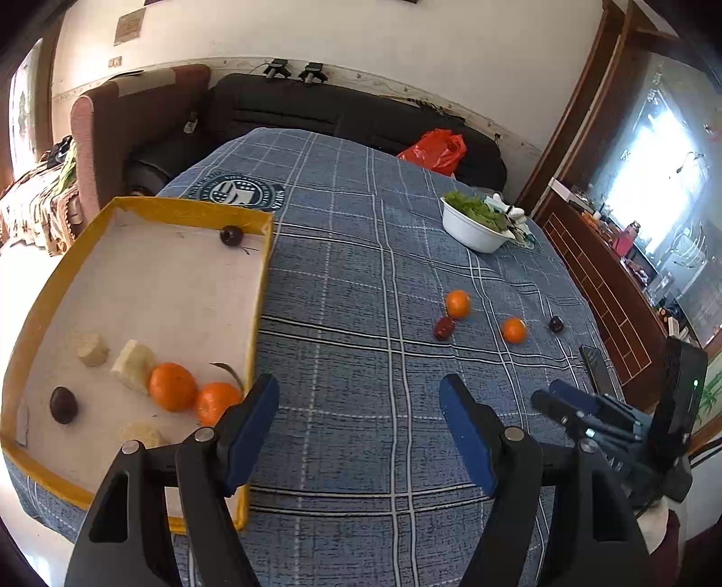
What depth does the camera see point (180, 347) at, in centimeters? 20.1 centimeters
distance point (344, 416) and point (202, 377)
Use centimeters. 12.2 centimeters
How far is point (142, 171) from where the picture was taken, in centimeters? 86.3 centimeters
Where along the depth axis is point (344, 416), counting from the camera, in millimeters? 217 millimeters
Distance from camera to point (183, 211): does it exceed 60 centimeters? Nope
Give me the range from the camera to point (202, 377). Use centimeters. 19.4 centimeters
